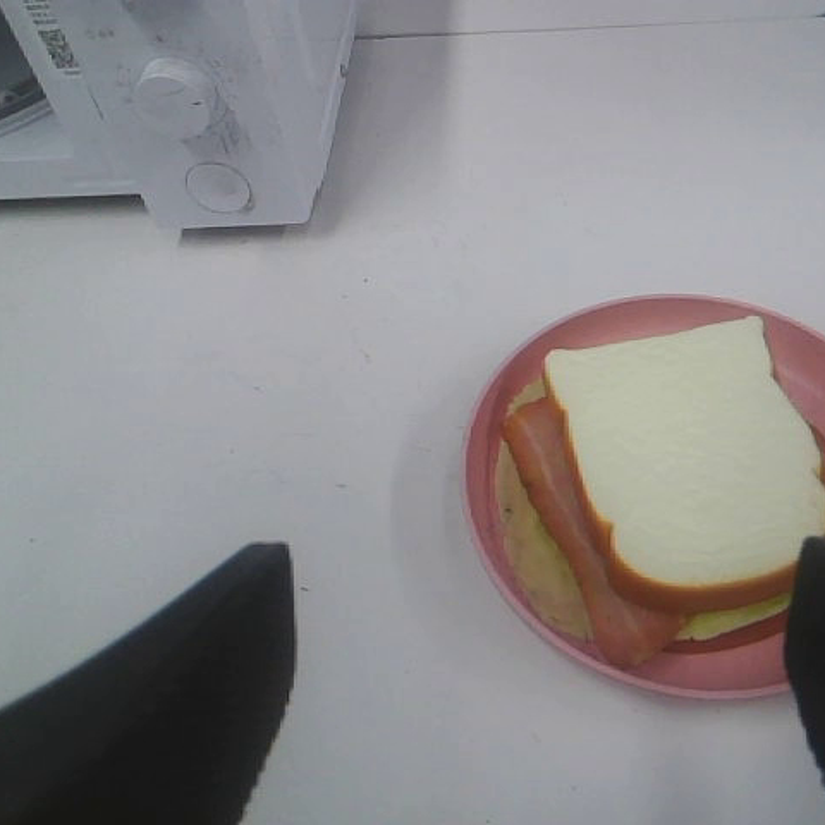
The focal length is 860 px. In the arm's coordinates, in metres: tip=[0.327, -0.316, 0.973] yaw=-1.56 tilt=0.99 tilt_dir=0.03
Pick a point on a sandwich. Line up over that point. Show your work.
Sandwich: pixel (690, 473)
Where the gripper would land: below the image
Offset right in the image ~ 0.062 m
Offset up in the image ~ 0.131 m
Image right, in the arm's axes = (cos(yaw), sin(yaw)) = (cos(-1.56), sin(-1.56)) = (0.011, -1.000)
Image up, in the arm's axes = (-sin(yaw), cos(yaw)) = (1.000, 0.011)
Move = offset right * image right + offset up * image up = 0.062 * (0.011, -1.000) + 0.131 * (1.000, 0.011) = (0.132, -0.061) m
New position = tip + move = (0.327, -0.316) + (0.132, -0.061) = (0.459, -0.377) m
Distance to move = sqrt(0.132**2 + (-0.061)**2) = 0.145 m
Already lined up (within 0.02 m)? 0.145 >= 0.02, so no
